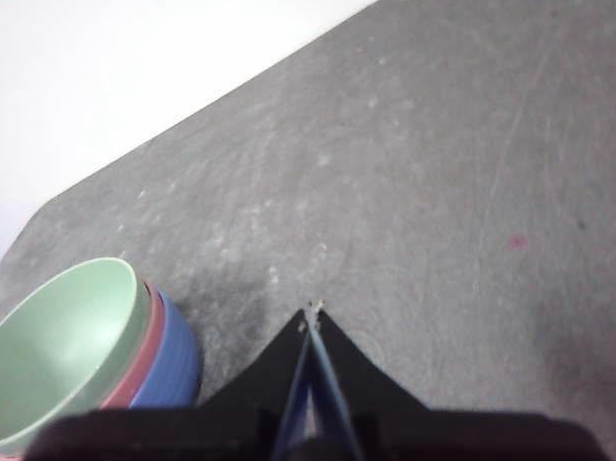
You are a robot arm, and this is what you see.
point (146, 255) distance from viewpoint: 57.7 cm.
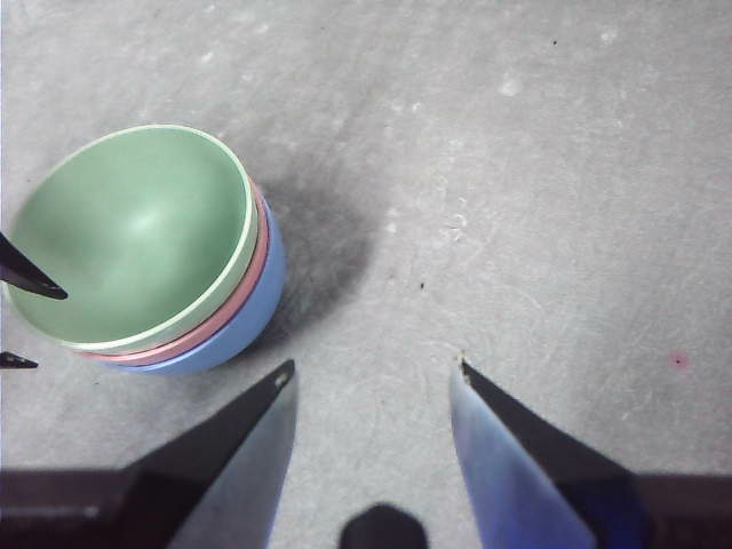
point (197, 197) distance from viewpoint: 36.6 cm.
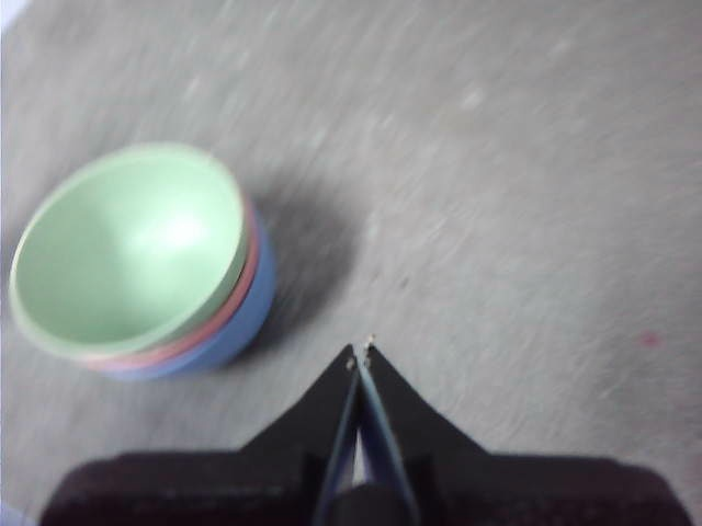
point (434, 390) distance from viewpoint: 32.3 cm.
